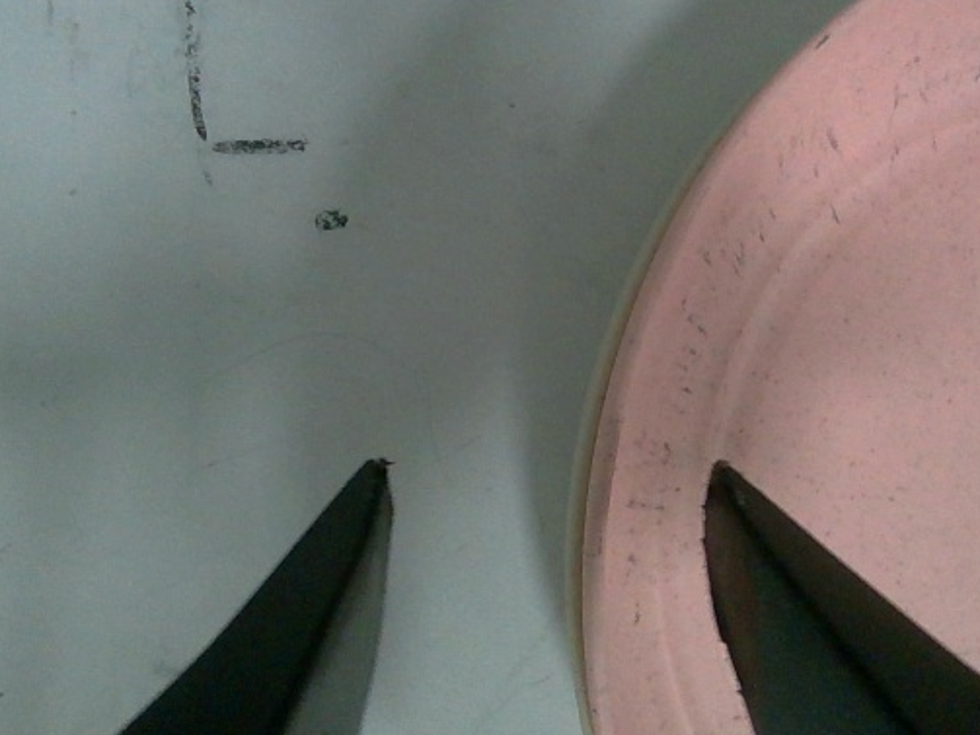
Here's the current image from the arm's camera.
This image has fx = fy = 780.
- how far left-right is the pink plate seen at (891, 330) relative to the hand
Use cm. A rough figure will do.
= right by 8
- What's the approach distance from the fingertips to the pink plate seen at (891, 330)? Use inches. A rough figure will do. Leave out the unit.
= 2
